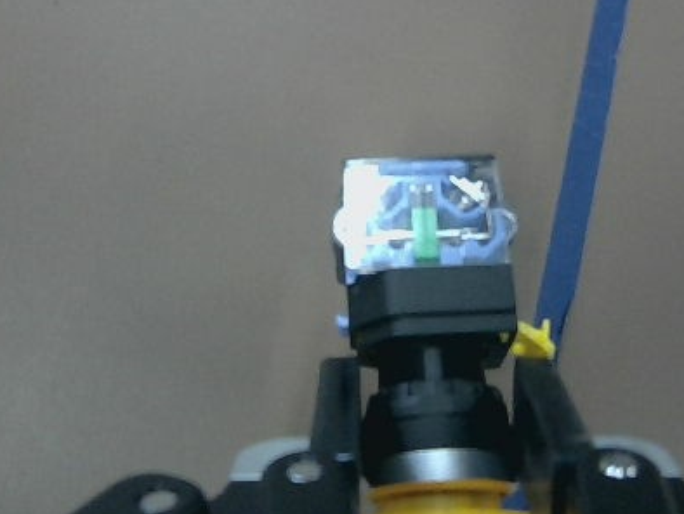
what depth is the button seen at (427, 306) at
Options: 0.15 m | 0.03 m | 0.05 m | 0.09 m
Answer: 0.15 m
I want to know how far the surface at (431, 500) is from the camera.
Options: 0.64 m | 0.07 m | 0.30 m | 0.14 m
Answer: 0.14 m
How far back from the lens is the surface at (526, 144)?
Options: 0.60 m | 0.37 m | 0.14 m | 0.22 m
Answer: 0.22 m
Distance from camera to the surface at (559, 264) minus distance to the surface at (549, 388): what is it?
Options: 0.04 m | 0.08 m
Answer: 0.08 m
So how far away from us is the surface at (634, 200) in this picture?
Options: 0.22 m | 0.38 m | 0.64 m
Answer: 0.22 m
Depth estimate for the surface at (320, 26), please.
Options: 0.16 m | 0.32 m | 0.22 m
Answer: 0.22 m
